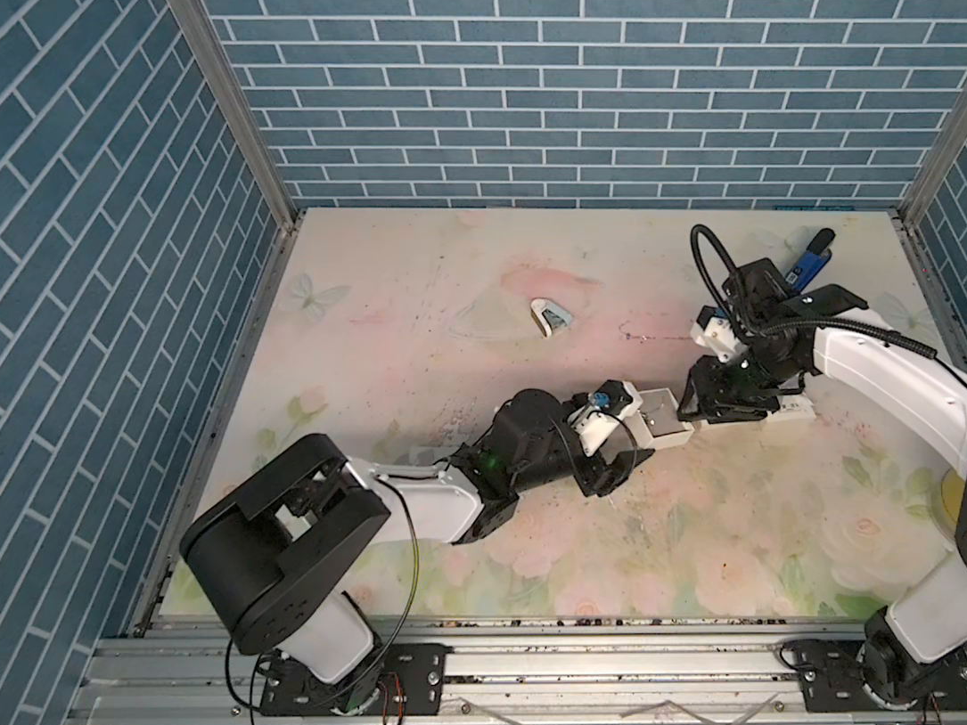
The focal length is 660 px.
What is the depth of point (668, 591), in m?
0.818
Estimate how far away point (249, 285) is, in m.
1.147
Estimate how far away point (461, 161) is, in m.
1.185
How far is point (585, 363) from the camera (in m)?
1.035
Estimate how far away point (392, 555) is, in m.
0.845
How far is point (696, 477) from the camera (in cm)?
91.4
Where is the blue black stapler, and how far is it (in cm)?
(817, 255), 111.9 cm
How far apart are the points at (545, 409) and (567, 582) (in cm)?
27.5
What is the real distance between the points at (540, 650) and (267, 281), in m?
0.791
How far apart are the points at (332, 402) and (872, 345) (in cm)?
75.4
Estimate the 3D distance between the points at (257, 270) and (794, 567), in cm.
100.2
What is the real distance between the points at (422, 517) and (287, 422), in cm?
48.8
